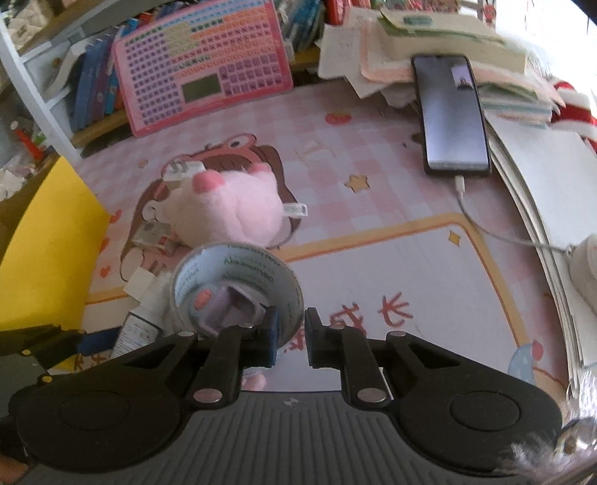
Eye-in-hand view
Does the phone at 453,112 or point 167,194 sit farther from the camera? point 167,194
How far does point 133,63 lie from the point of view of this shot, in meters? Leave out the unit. 0.374
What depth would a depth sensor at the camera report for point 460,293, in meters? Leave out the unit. 0.189
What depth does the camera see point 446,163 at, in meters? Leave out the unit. 0.243
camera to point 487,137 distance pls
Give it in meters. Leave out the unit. 0.223
